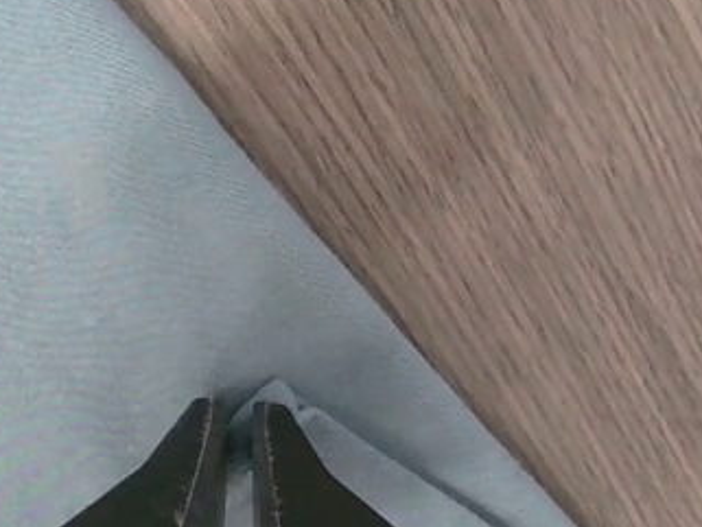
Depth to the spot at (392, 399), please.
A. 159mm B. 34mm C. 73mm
A. 159mm
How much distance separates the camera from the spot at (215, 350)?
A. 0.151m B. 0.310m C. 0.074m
A. 0.151m
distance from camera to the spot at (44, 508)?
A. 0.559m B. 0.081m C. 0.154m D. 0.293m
C. 0.154m
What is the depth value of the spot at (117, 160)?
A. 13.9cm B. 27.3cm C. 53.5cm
A. 13.9cm
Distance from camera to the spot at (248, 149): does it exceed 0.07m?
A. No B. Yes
B. Yes
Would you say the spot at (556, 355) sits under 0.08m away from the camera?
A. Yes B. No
B. No
